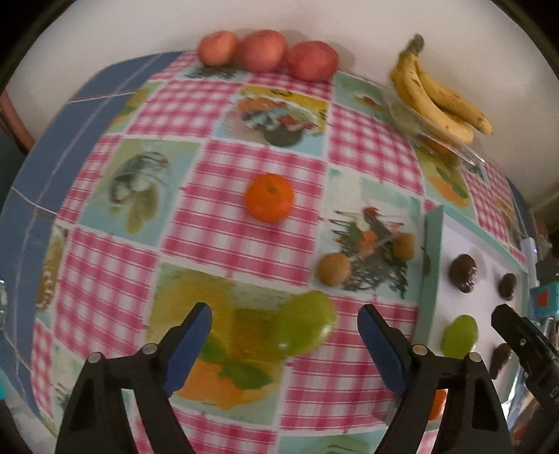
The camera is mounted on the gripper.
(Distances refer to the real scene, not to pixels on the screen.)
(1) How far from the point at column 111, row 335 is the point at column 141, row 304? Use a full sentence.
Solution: A string stretched from the point at column 141, row 304 to the point at column 111, row 335 would measure 4.5 cm.
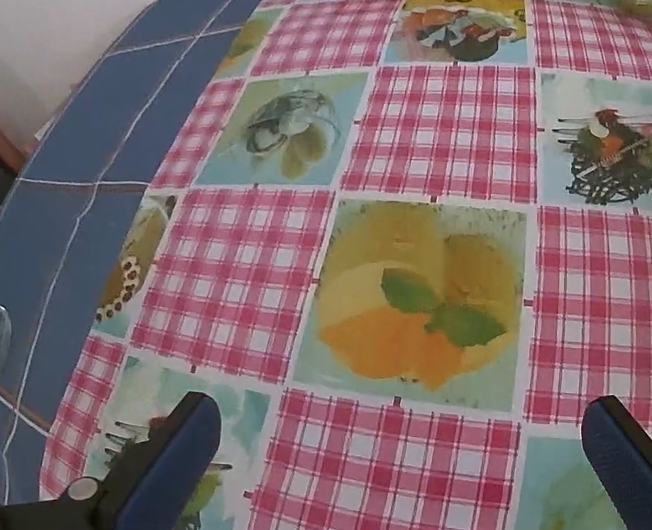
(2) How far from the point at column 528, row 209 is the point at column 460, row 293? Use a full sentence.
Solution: A string stretched from the point at column 460, row 293 to the point at column 528, row 209 would measure 6.6 cm.
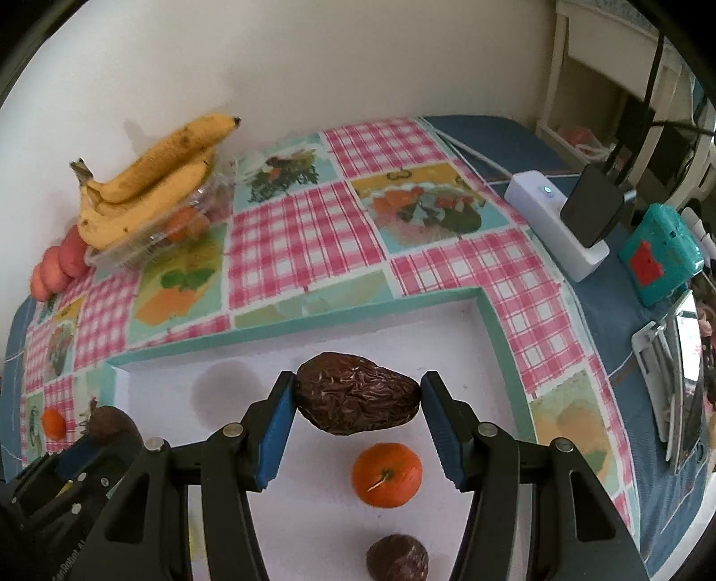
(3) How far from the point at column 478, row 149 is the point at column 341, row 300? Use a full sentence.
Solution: A string stretched from the point at column 341, row 300 to the point at column 478, row 149 would measure 26.1 cm.
